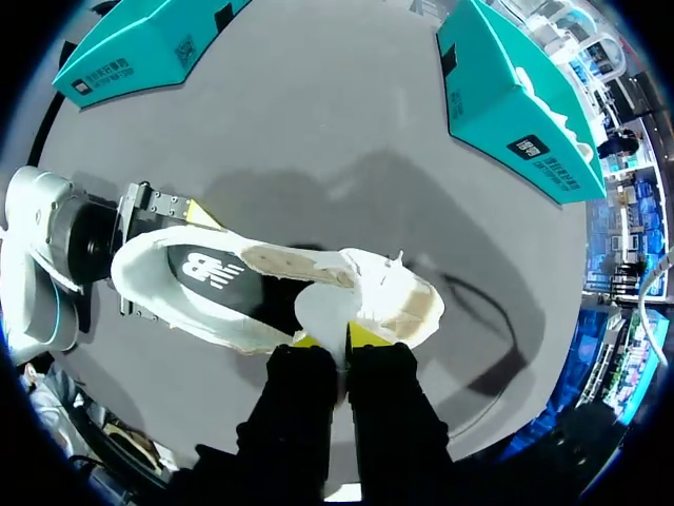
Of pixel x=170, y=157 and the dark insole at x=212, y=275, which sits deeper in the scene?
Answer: pixel x=170, y=157
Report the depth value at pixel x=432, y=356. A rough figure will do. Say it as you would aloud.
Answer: twenty-five centimetres
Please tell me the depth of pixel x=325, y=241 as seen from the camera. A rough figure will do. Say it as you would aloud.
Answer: twenty-three centimetres
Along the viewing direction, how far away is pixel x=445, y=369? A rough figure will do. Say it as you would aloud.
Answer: twenty-five centimetres
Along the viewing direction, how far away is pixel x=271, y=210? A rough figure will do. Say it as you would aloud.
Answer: twenty-two centimetres
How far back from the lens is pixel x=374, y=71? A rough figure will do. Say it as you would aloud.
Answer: twenty-five centimetres
